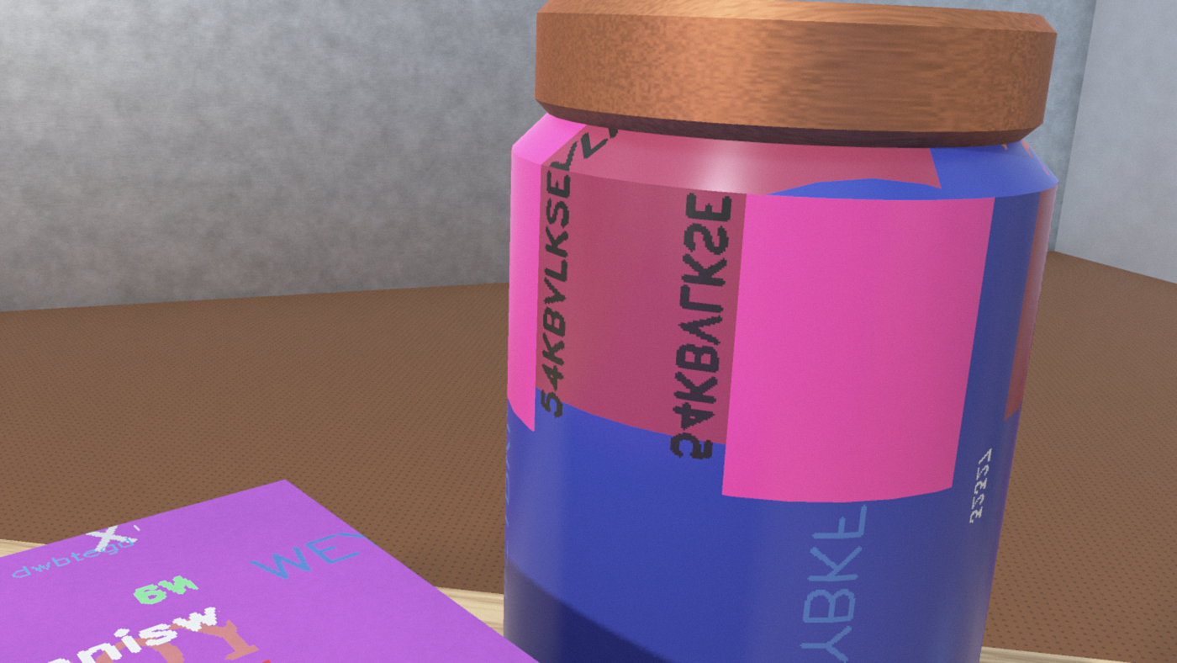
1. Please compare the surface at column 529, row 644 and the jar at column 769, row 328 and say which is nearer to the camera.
the jar at column 769, row 328
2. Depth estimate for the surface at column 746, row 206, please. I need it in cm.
~11.2 centimeters
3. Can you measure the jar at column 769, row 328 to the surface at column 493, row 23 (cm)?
~285.8 centimeters
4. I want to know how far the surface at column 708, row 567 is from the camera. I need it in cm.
~12.5 centimeters
